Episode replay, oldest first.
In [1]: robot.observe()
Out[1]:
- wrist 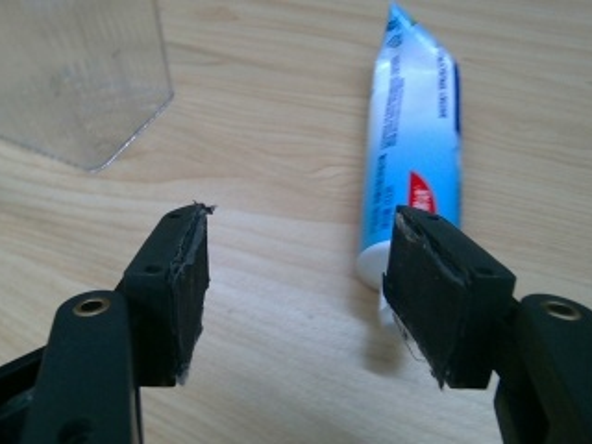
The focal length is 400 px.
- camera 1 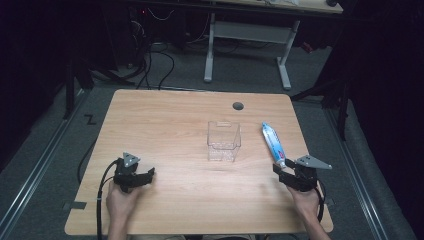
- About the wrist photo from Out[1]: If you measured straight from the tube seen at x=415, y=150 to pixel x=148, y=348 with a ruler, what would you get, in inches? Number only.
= 5.6
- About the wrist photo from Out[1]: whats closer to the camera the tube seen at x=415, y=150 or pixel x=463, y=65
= tube seen at x=415, y=150
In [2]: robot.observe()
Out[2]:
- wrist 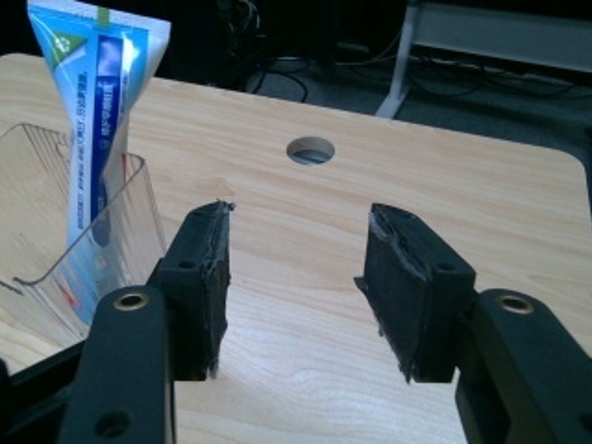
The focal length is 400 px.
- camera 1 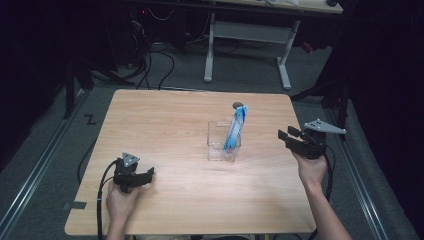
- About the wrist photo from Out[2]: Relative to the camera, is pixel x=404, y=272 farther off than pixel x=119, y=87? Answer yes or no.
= no
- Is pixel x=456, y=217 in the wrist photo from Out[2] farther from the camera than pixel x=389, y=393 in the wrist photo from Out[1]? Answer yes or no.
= yes
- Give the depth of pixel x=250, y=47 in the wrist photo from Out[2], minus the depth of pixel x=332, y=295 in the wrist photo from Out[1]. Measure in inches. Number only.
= 62.1
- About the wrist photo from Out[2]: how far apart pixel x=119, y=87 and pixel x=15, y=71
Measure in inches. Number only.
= 20.8
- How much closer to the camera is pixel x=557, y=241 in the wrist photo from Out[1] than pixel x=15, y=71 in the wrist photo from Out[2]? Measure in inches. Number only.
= 14.4
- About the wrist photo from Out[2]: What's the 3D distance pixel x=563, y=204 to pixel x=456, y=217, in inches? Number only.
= 3.8
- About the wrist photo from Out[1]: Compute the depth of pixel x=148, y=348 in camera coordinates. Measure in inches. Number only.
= 2.8
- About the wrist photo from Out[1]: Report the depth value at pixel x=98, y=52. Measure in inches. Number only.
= 7.1
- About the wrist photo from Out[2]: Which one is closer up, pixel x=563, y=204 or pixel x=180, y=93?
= pixel x=563, y=204
